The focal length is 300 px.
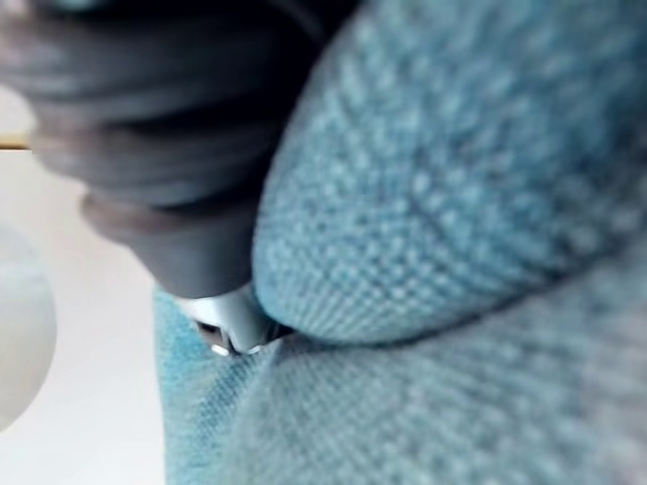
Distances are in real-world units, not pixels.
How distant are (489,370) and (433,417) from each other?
0.042 feet

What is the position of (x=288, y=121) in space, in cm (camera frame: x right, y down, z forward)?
(-0.6, -2.7, 6.2)

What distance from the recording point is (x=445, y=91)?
0.140ft

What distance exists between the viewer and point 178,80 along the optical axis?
0.173 feet

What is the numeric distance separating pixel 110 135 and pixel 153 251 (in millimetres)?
29

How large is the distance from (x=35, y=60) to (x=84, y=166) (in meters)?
0.020

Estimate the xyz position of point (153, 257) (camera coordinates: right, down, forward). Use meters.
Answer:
(-0.043, 0.000, 0.081)

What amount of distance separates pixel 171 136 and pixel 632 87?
0.071 m

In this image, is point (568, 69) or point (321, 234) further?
point (321, 234)

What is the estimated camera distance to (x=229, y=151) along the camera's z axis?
63 mm

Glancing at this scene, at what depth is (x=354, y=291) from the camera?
6.1 cm

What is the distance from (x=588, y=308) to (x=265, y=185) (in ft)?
0.201

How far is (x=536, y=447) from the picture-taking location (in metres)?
0.041

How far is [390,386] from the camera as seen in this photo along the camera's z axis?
0.061m

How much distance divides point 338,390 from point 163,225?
5.7cm

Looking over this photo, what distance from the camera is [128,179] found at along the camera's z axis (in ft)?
0.211

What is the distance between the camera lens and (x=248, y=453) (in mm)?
85

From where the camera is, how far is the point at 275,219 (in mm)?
69

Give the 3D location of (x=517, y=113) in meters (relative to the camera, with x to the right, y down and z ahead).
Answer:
(0.026, -0.019, 0.040)

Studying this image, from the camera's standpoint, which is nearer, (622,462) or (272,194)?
(622,462)

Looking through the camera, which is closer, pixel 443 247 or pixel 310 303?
pixel 443 247
